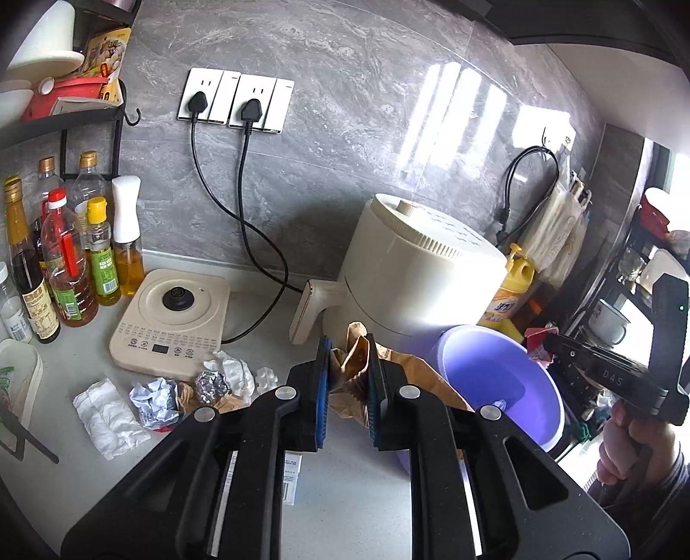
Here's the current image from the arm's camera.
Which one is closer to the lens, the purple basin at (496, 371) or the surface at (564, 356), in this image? the surface at (564, 356)
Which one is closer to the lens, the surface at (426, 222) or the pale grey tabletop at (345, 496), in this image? the pale grey tabletop at (345, 496)
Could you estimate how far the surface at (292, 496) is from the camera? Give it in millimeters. 201 mm
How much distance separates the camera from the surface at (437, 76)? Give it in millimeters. 350 mm
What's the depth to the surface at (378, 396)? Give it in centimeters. 7.4 cm
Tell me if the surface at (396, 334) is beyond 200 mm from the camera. yes
